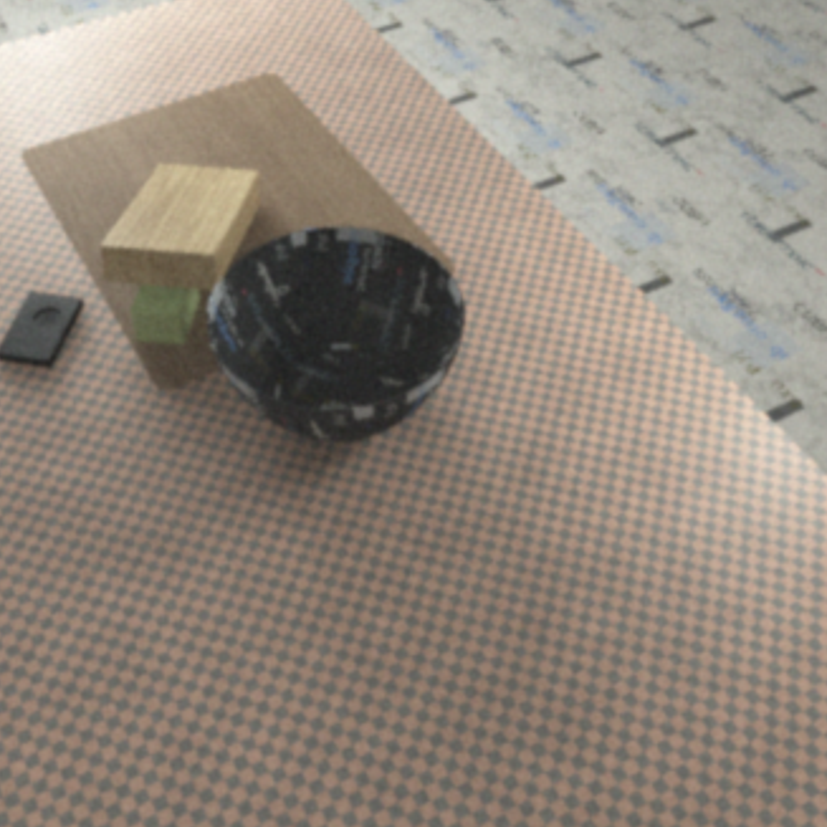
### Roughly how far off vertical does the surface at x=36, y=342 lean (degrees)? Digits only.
90

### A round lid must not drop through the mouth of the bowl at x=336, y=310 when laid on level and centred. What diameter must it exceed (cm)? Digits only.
24

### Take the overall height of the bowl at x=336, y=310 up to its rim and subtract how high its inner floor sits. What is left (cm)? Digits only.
12

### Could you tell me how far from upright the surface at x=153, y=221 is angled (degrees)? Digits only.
76

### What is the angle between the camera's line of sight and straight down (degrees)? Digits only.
39

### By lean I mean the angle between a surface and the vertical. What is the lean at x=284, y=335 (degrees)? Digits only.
36

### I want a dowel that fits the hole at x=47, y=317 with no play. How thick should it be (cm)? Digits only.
3

